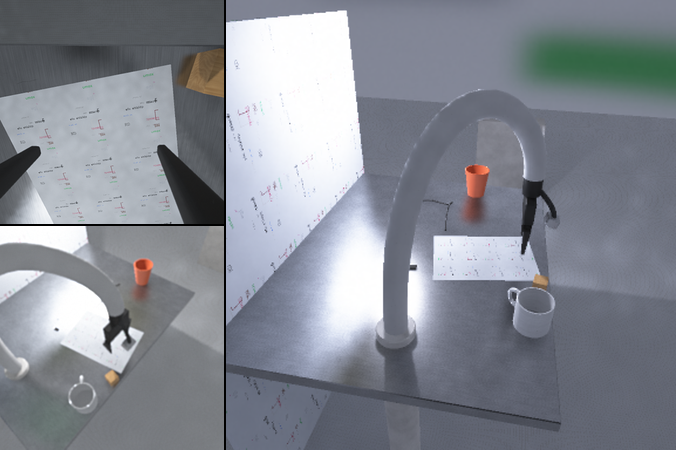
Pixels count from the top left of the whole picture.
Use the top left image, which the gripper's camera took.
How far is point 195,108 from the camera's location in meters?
0.15

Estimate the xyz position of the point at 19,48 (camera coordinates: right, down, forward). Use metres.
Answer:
(-0.095, -0.066, 0.151)

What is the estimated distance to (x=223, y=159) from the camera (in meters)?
0.16

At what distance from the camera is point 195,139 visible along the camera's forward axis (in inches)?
6.26

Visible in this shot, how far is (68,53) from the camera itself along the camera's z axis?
14.6 cm

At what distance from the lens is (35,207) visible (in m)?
0.23

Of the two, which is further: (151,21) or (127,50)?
(151,21)

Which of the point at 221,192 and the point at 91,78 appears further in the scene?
the point at 221,192

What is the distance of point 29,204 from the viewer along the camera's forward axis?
223mm

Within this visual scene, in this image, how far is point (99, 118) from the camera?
165 millimetres

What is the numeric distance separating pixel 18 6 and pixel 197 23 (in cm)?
98.8

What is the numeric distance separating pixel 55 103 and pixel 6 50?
7.1 cm

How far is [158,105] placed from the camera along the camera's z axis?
15.1cm

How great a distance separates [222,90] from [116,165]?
0.15 meters

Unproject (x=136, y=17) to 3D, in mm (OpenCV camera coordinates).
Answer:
(135, -524, 729)

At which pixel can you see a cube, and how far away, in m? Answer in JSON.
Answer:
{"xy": [223, 73], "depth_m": 0.101}

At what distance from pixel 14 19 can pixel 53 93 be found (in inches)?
37.21

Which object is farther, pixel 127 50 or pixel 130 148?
pixel 130 148
